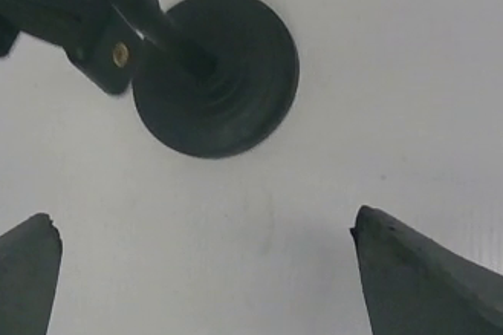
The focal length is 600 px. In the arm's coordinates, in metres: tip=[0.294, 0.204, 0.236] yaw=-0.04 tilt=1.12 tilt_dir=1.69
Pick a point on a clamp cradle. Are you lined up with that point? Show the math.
Clamp cradle: pixel (207, 66)
Where the gripper would land if lowered straight down: (325, 254)
Gap right in the image: about -0.065 m
Gap up in the image: about 0.114 m
Image right, in the arm's axes = (cos(yaw), sin(yaw)) = (cos(-0.04), sin(-0.04)) = (0.999, -0.040)
Image up, in the arm's axes = (-sin(yaw), cos(yaw)) = (0.040, 0.999)
Move = gap right * image right + gap up * image up = -0.065 * (0.999, -0.040) + 0.114 * (0.040, 0.999) = (-0.060, 0.116) m
Target = tip + move = (0.294, 0.204) + (-0.060, 0.116) = (0.234, 0.320) m
Distance to move = sqrt((-0.060)^2 + 0.116^2) = 0.131 m
Lined up (within 0.02 m)? 0.131 >= 0.02, so no
